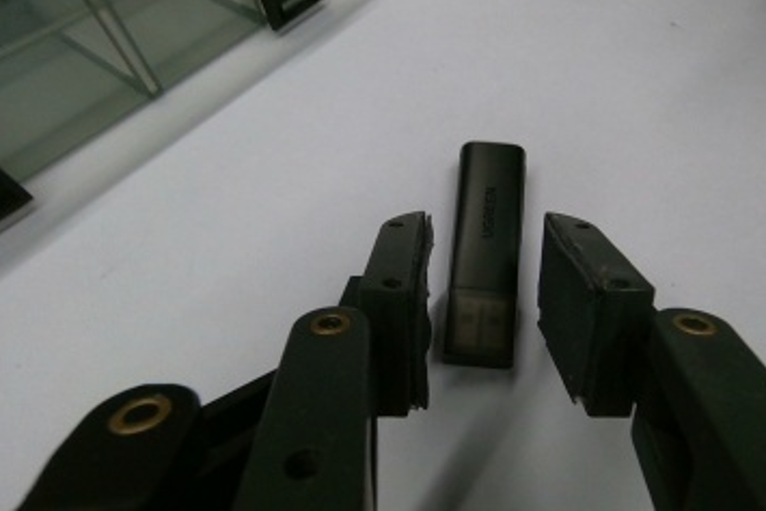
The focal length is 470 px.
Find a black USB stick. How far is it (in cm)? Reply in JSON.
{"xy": [493, 160], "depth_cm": 12.7}
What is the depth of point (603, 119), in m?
0.150
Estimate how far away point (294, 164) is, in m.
0.138
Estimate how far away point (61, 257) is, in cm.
12.1
